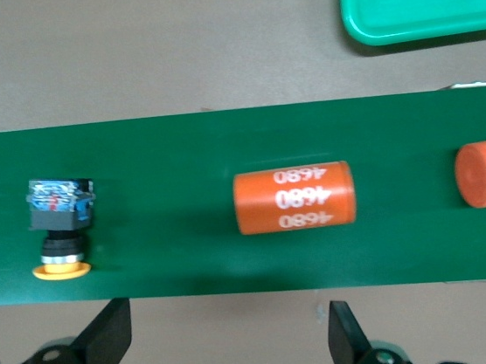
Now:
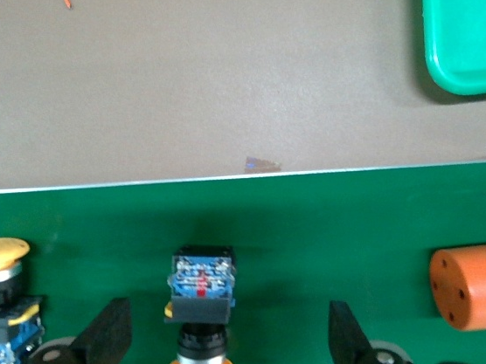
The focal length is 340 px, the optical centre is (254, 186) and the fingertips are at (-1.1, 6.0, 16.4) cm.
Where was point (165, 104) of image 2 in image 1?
[131, 65]
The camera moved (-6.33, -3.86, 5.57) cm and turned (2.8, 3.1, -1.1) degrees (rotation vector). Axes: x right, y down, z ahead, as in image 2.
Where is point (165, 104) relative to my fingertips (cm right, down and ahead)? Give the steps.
Match in image 1: (131, 65)
Lens distortion: small
Without the rotation = (131, 65) rotated by (-2.8, -3.1, 1.1) degrees = (114, 79)
Parallax in x = 114 - 165 = -51 px
Pixels from centre = 114 - 254 = -140 px
Depth = (focal length · move right - pixels from centre · move ahead) / parallax = (340 · (-6.33) - (-140) · 5.57) / (-51) = (-2152.2 - (-779.8)) / (-51) = -1372.4 / (-51) = 26.9 cm
Right of the camera = (x - centre x) · depth / focal length = (165 - 254) · 26.9 / 340 = -7.0 cm
Down from the camera = (y - centre y) · depth / focal length = (104 - 186) · 26.9 / 340 = -6.5 cm
Offset = (right, down, depth) - fingertips = (-7.0, -6.5, 26.9) - (-1.1, 6.0, 16.4) = (-5.9, -12.5, 10.5) cm
Between the fingers? no
